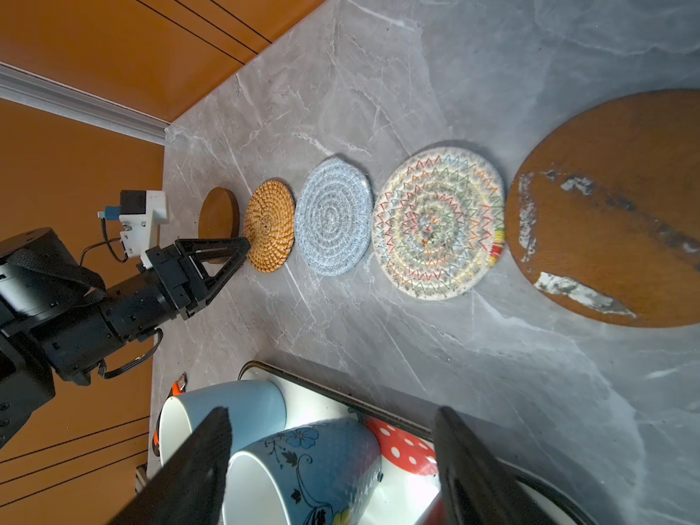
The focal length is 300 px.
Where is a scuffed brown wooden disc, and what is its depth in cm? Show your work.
Position in the image: (635, 213)
Opposite edges: (635, 95), (635, 327)
Size in pixels = 327 - 95 = 232 px
Real size ~ 10.8 cm
Depth = focal length * real size / size in pixels = 300 * 10.8 / 232 = 14.0 cm
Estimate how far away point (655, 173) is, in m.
0.141
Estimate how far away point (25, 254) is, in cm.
23.4
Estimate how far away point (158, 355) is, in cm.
61.2
